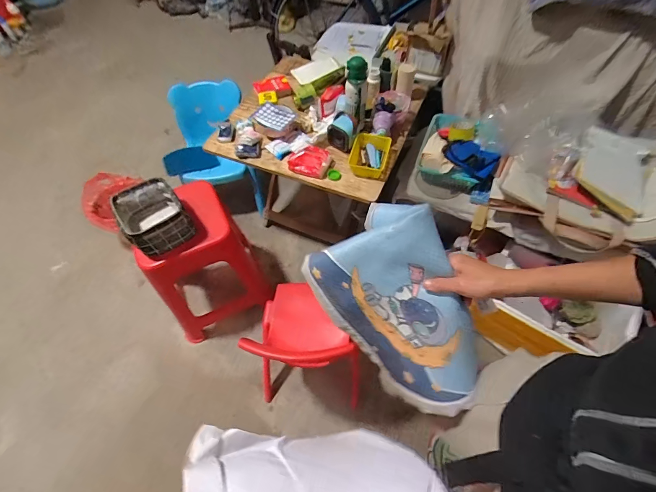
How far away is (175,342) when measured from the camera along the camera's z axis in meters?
1.273

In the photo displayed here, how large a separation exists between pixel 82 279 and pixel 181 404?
2.474 feet

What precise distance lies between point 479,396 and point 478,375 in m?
0.037

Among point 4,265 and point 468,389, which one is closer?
point 468,389

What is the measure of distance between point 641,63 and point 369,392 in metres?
1.432

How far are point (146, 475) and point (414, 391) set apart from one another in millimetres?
953

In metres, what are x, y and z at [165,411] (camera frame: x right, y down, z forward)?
(-0.564, 0.574, 1.155)

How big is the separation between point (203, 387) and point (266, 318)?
39.9 cm

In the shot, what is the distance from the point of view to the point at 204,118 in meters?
1.476

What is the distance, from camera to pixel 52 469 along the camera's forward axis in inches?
41.82

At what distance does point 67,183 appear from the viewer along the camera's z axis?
1997 millimetres

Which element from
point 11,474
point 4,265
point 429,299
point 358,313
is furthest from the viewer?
point 4,265

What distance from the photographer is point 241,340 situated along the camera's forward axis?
2.645 feet

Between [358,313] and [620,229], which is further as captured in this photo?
[620,229]

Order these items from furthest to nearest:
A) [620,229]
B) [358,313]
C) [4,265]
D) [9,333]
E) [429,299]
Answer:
[4,265] > [9,333] > [620,229] > [358,313] > [429,299]

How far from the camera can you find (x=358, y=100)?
1036mm

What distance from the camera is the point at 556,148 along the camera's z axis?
1.009 meters

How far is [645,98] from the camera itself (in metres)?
1.144

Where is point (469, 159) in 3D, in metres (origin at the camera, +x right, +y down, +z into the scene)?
(0.460, -0.280, 1.079)

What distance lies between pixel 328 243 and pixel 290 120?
1.858 ft

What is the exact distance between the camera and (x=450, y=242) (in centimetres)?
128.7

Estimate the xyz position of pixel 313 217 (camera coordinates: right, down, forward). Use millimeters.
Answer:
(-63, -126, 1458)

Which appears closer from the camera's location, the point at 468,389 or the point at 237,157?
the point at 468,389
